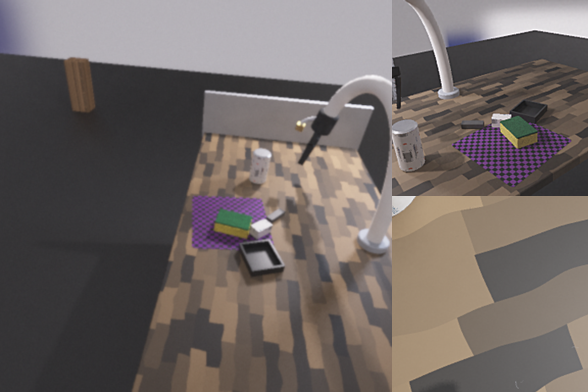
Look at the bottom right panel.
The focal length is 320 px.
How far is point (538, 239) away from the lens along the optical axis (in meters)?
0.209

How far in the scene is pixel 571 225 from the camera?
209mm

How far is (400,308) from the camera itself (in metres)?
0.206

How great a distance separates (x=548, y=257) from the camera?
0.208 m

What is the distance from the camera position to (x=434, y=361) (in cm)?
20.3

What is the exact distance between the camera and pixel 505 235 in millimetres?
209

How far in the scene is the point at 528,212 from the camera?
210mm

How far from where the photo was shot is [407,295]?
207 mm

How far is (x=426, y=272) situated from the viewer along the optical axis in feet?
0.683
